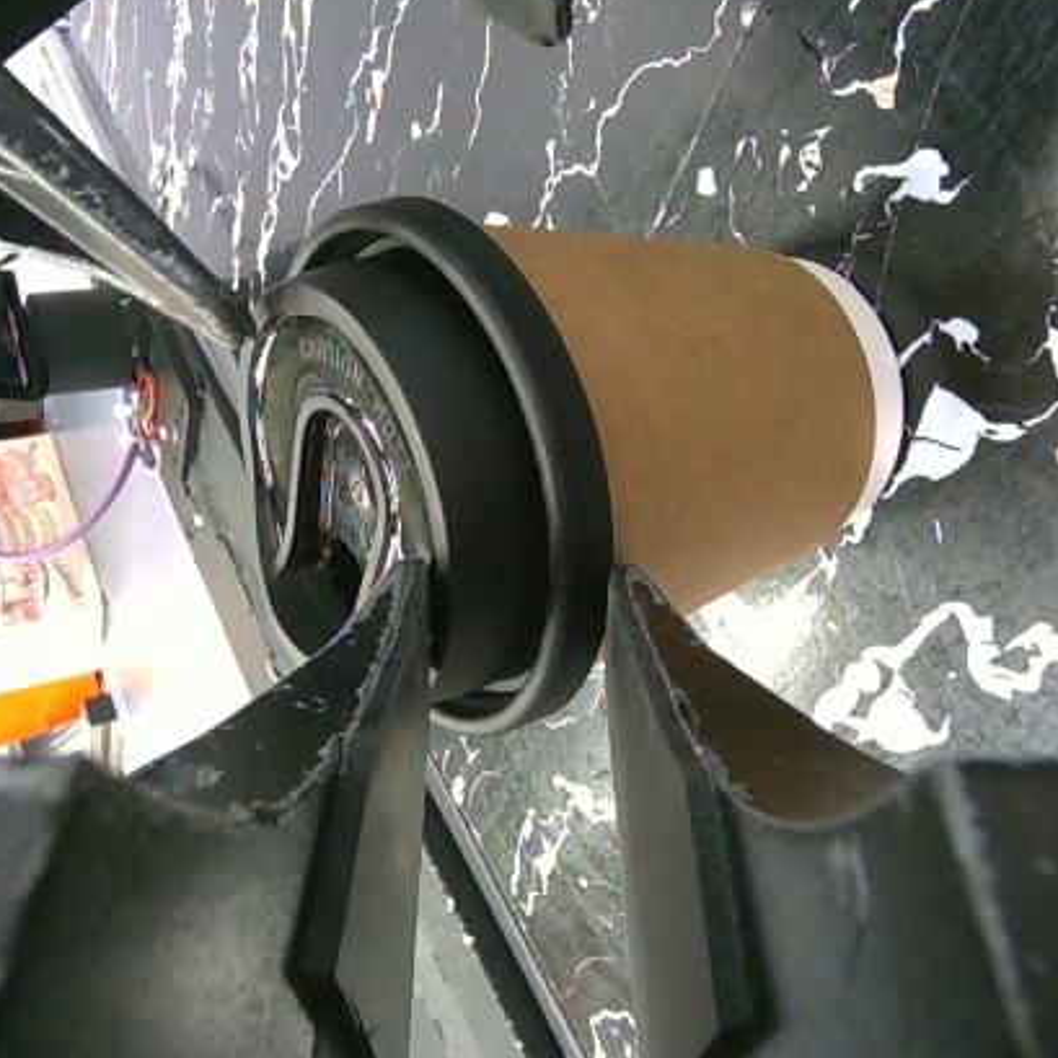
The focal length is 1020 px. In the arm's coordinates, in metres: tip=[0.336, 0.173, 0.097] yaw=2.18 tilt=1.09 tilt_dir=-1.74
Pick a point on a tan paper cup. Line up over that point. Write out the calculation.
Tan paper cup: at (741, 368)
Going straight down, the gripper lands at: (791, 517)
Error right in the image ~ 0.004 m
Error up in the image ~ 0.028 m
Image right, in the arm's axes = (cos(yaw), sin(yaw)) = (cos(2.18), sin(2.18)) = (-0.572, 0.820)
Image up, in the arm's axes = (-sin(yaw), cos(yaw)) = (-0.820, -0.572)
Move = error right * image right + error up * image up = 0.004 * (-0.572, 0.820) + 0.028 * (-0.820, -0.572) = (-0.025, -0.013) m
Target = tip + move = (0.336, 0.173) + (-0.025, -0.013) = (0.311, 0.160) m
Distance to move = sqrt((-0.025)**2 + (-0.013)**2) = 0.028 m
Already lined up (within 0.02 m)? 0.028 >= 0.02, so no
